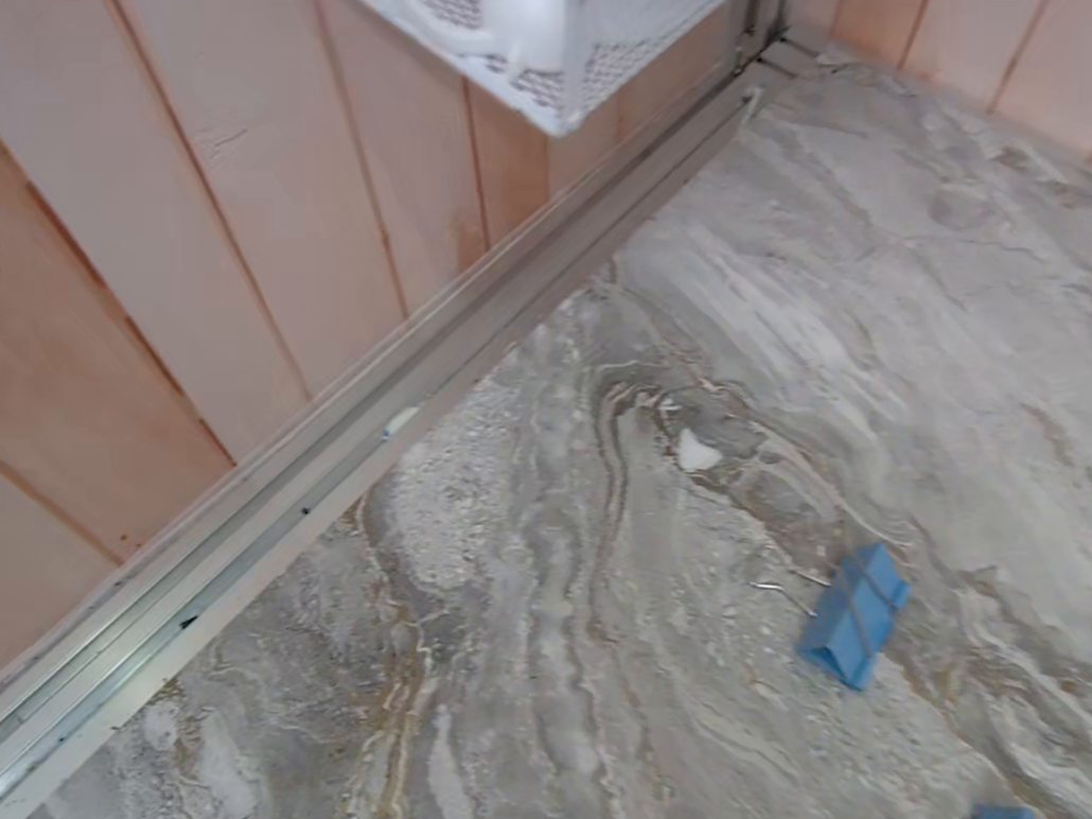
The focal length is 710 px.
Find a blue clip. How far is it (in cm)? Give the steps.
Pixel: (867, 592)
Edges: (829, 671), (886, 549)
Apparent span = sqrt((886 - 829)**2 + (671 - 549)**2) = 135 px
Physical span ~ 5.2 cm
Depth = focal length * physical span / apparent span = 710 * 5.2 / 135 = 27.3 cm
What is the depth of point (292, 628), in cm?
27.4
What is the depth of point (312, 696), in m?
0.263
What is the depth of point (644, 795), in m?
0.254
